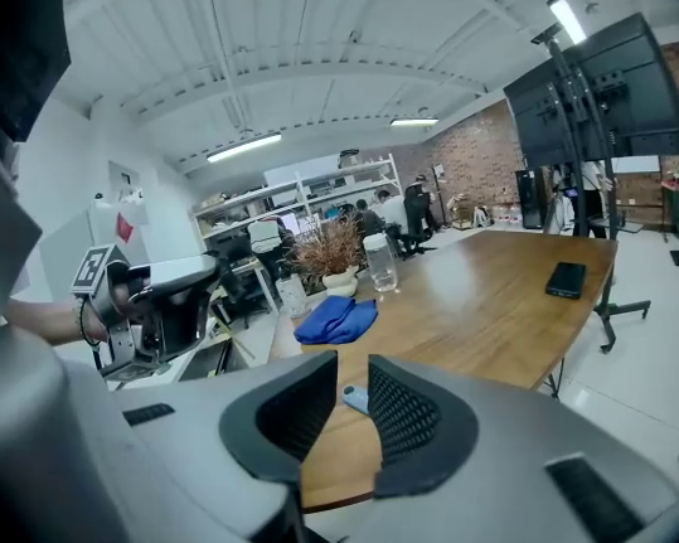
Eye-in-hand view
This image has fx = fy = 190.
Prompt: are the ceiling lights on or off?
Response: they're on

Prompt: Depth estimate for the spot at pixel x=470, y=185, please. Roughly is fine.
Response: ~3165 millimetres

Prompt: From where the camera stands, is the spot at pixel x=338, y=428 or the spot at pixel x=229, y=219 closer?
Response: the spot at pixel x=338, y=428

Prompt: Which is farther out, the spot at pixel x=457, y=308 or the spot at pixel x=357, y=311?
Response: the spot at pixel x=357, y=311

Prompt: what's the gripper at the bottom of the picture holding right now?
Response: it doesn't look like it's holding anything, since its jaws are open with a gap between them.

Prompt: The spot located at x=354, y=398 — depth? Roughly is fine.
Response: ~214 millimetres

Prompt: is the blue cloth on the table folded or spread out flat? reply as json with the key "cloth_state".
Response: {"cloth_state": "folded"}

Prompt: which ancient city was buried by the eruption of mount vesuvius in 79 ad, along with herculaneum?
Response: pompeii

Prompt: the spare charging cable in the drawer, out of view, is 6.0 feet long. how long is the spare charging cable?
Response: the spare charging cable is 6.0 feet long.

